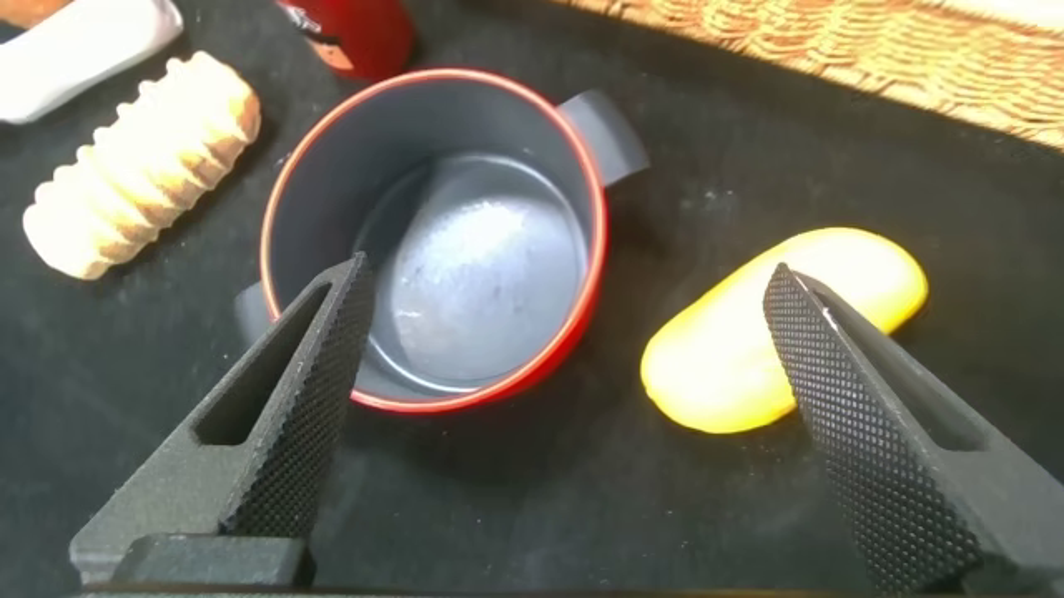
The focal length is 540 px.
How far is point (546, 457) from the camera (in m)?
0.256
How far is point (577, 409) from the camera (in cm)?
25.9
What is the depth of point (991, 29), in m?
0.210
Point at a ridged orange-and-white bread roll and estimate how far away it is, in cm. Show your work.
Position in the image: (157, 160)
Opposite edges: (48, 264), (237, 75)
Size in pixels = sqrt((237 - 48)^2 + (264 - 75)^2) = 267 px
True size ≈ 14.8 cm
Depth = focal length * true size / size in pixels = 540 * 14.8 / 267 = 29.9 cm
